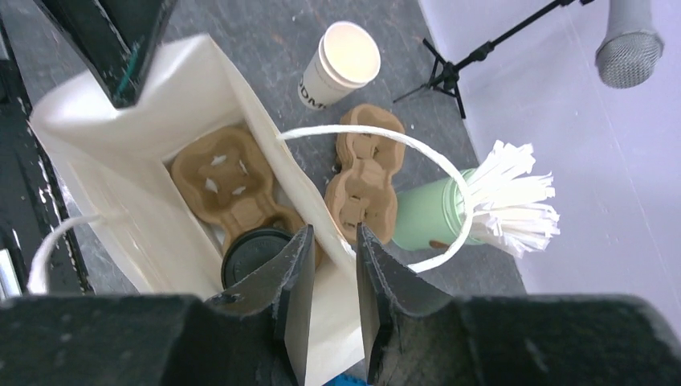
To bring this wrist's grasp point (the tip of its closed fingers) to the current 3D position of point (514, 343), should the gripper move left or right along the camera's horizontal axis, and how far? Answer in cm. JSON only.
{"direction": "right", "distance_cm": 1.7}

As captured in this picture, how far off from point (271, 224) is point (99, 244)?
20.4cm

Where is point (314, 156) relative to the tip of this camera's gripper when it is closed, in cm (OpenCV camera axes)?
(-3.7, -7.7, 40.5)

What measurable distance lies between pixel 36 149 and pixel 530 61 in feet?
2.498

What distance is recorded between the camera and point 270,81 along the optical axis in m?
0.543

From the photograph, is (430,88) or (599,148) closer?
(599,148)

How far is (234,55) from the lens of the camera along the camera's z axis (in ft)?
1.716

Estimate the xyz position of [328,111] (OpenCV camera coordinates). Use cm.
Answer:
(-1.7, -13.9, 58.3)

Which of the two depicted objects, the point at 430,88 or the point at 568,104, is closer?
the point at 568,104

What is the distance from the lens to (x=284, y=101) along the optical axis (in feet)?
1.795

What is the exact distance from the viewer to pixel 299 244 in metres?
0.118

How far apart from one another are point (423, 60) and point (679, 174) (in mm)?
466

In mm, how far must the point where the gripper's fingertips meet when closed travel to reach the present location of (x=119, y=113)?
166

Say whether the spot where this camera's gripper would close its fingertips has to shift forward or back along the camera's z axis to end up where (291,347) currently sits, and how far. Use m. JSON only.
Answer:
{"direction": "back", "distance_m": 0.068}

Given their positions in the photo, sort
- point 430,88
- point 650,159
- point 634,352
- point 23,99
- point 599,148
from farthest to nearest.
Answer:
point 430,88 > point 599,148 > point 650,159 > point 23,99 > point 634,352

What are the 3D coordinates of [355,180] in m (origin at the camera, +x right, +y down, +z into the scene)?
(0.024, -0.020, 0.505)

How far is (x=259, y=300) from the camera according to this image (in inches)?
2.90

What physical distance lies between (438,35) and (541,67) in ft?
0.768

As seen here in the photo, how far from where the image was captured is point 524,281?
2.437 feet

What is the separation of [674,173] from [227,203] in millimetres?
643

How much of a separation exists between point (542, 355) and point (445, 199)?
1.534ft

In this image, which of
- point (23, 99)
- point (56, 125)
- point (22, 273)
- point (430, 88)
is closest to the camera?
point (56, 125)

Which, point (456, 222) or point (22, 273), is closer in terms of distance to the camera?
point (22, 273)

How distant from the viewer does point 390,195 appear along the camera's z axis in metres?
0.521

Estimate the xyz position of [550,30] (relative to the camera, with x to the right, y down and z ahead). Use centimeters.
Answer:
(36.8, -28.4, 59.8)

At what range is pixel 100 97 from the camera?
0.675ft

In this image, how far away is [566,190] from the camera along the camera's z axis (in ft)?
2.119
